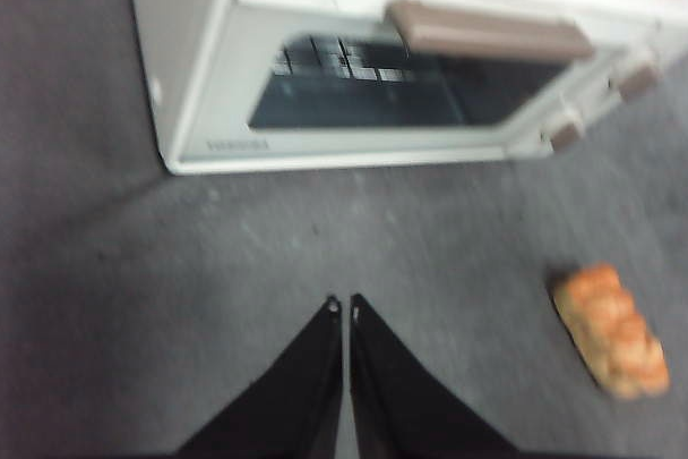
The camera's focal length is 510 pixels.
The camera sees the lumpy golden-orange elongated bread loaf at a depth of 39.9 centimetres.
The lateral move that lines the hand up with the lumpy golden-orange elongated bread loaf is 21.1 centimetres to the right.
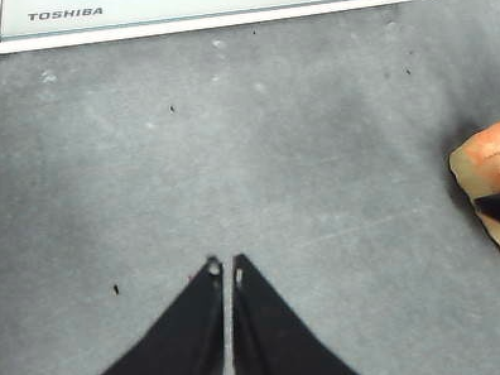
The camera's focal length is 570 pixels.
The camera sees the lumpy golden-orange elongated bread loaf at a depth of 41.5 centimetres.
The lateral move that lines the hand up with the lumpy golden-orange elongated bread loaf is 18.9 centimetres to the right.
